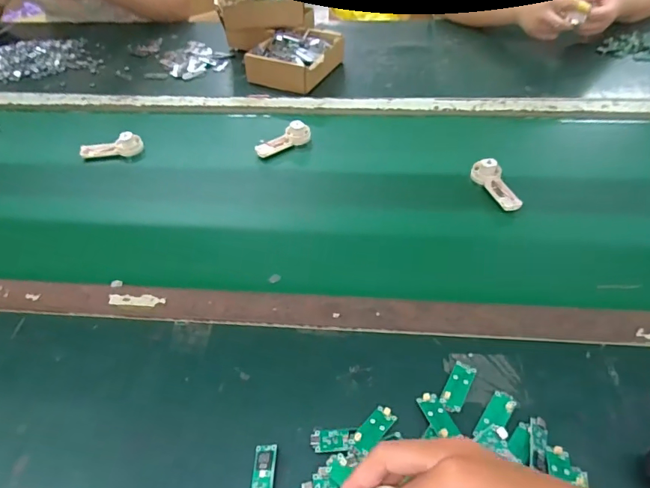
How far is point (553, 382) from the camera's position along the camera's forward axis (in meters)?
0.410

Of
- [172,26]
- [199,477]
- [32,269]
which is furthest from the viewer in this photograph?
[172,26]

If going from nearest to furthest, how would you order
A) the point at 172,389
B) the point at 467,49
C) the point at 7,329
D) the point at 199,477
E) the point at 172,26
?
1. the point at 199,477
2. the point at 172,389
3. the point at 7,329
4. the point at 467,49
5. the point at 172,26

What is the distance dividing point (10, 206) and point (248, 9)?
54.8 cm

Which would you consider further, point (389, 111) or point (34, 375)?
point (389, 111)

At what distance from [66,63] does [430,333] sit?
3.011 ft

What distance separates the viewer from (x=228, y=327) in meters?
0.463

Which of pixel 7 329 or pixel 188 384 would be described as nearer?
pixel 188 384

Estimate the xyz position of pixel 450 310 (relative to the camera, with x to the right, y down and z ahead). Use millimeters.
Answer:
(134, 71, 472)

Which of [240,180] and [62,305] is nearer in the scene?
[62,305]

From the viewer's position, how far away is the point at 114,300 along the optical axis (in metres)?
0.491

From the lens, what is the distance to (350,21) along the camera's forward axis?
43.68 inches

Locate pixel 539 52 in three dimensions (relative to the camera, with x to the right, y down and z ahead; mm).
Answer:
(446, -398, 922)

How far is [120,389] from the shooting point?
0.422 m

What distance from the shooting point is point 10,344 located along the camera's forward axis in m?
0.455

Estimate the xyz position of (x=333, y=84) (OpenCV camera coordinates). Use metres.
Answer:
(0.016, -0.295, 0.823)

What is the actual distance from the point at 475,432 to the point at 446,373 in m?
0.059

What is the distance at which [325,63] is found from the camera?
2.613 ft

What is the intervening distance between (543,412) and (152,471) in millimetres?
341

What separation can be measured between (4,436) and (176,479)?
0.535 ft

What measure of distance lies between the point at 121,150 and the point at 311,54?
14.61 inches

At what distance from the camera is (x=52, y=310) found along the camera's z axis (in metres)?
0.493

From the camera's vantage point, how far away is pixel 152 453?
38.0cm
